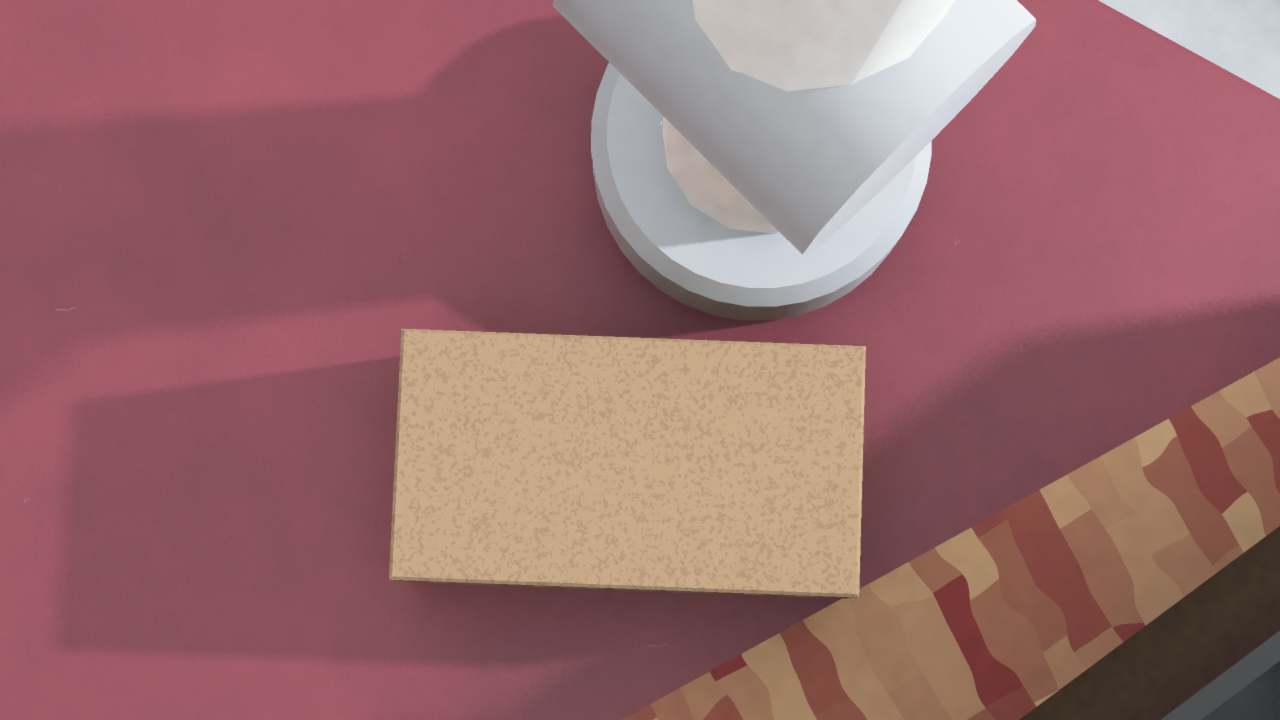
The box at pixel (628, 464) appears at a camera distance of 20.6 in.
The distance from the camera to the point at (726, 189) is 19.8 in.
Looking through the camera, the point at (121, 348) is about 22.7 in away.
The distance from the camera to the point at (525, 463) is 20.6 in.
The camera is separated from the point at (168, 577) by 22.4 in.
In camera coordinates, the point at (619, 109) has a depth of 21.6 in.
The distance between the lens and the point at (706, 697) is 22.3 in.
